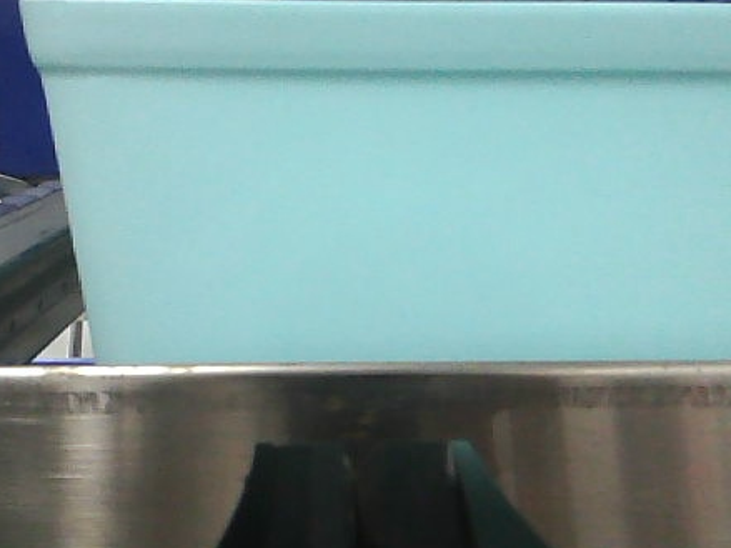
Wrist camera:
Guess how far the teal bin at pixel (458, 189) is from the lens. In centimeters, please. ~22.4 cm
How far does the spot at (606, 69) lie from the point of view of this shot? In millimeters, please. ~214 mm
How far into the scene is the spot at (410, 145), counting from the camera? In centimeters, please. ~22.0 cm
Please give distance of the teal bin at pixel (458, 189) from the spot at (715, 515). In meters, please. ~0.109 m
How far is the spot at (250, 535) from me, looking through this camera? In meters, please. ~0.089 m
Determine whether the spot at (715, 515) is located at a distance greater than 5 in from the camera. yes
